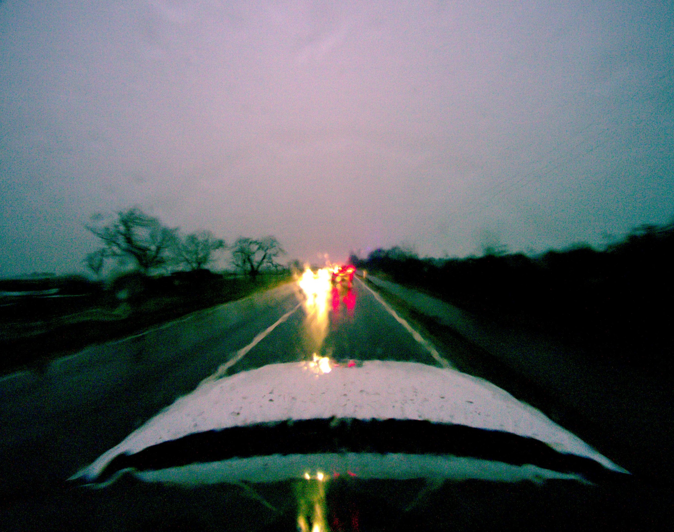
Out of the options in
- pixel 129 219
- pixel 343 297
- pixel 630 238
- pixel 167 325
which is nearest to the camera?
pixel 167 325

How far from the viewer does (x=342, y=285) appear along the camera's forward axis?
1889cm

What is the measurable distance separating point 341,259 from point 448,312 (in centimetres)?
1105

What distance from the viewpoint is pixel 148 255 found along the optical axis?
31522 mm

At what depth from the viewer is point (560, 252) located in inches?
1049

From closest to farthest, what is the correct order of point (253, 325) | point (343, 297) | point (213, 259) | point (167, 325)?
1. point (253, 325)
2. point (167, 325)
3. point (343, 297)
4. point (213, 259)

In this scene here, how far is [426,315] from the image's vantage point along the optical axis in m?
8.15

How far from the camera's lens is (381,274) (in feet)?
137

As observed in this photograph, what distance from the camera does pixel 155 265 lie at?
31499 millimetres

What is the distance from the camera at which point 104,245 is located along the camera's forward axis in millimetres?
29289

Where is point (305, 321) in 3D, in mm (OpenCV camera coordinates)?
(-998, 1568, 7013)

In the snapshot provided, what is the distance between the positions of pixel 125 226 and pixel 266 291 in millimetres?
23675

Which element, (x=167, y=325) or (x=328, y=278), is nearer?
(x=167, y=325)

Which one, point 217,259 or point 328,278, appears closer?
point 328,278

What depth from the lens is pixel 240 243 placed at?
143ft

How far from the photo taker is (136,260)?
30033mm

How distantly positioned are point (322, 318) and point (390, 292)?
315 inches

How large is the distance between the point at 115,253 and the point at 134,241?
296cm

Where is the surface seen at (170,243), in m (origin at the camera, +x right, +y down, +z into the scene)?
(-23.96, -2.94, 35.39)

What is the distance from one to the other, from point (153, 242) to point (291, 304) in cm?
3166

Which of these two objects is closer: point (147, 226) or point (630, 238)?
point (630, 238)

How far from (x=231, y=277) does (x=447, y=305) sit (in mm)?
17589

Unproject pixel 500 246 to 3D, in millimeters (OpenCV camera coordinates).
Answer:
(7906, -875, 12543)
